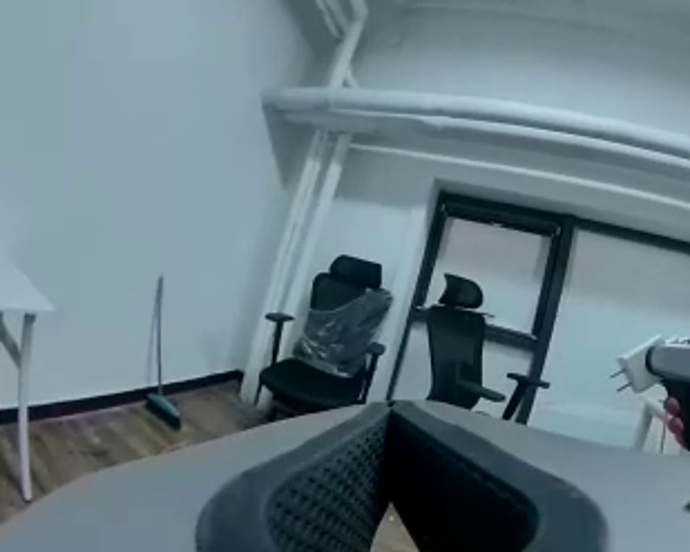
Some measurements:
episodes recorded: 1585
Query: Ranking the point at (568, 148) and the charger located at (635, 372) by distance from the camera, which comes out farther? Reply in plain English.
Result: I think the point at (568, 148).
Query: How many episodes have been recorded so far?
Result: So far, 1585 episodes have been recorded.
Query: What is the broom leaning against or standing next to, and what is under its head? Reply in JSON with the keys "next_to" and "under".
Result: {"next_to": "wall", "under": "floor"}
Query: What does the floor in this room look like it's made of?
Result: It looks like wood or wood-effect planks.
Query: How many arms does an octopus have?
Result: Eight arms
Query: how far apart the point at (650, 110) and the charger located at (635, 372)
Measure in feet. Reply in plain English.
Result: 8.0 feet or so.
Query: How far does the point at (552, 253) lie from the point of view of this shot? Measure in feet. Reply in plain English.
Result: It's about 6.9 feet away.
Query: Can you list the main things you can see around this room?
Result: I can see office chairs, a broom, white pipes, a dark-framed window, part of a white table and a white plug with metal prongs.
